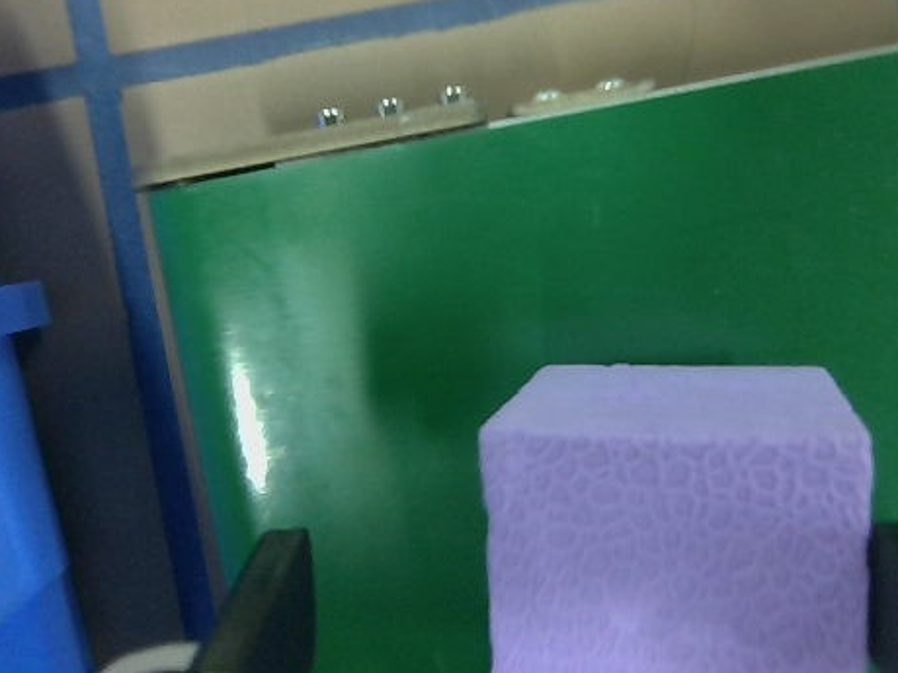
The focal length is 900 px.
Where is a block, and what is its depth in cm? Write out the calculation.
Pixel: (674, 525)
Opposite edges: (489, 527), (869, 527)
Size in the image = 869 - 489 = 380 px
Real size ~ 6.1 cm
Distance from the camera = focal length * real size / size in the image = 900 * 6.1 / 380 = 14.4 cm
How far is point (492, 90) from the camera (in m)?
0.269
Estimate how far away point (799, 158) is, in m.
0.201
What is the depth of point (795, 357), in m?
0.202
